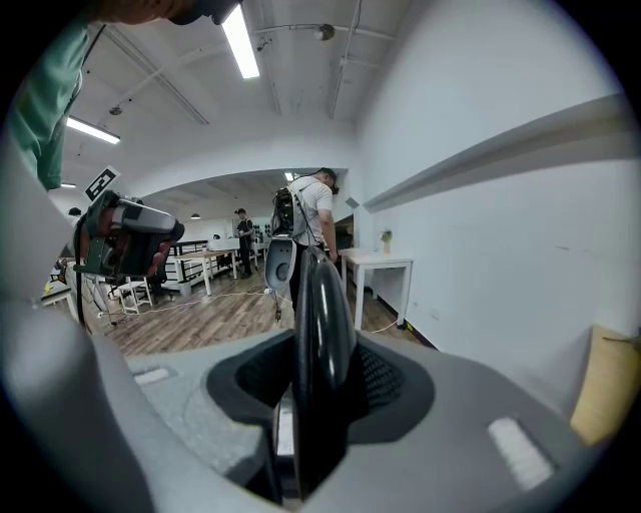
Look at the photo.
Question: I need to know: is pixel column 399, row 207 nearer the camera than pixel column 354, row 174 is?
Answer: Yes.

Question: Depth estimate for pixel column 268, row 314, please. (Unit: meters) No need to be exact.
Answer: Approximately 1.9m.

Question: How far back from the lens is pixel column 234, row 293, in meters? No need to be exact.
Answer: Approximately 2.7m.

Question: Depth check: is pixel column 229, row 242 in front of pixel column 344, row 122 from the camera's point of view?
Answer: No.

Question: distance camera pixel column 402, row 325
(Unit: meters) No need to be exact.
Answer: Approximately 1.5m.

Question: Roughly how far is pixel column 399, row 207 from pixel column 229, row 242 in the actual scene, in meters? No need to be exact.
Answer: Approximately 3.5m.

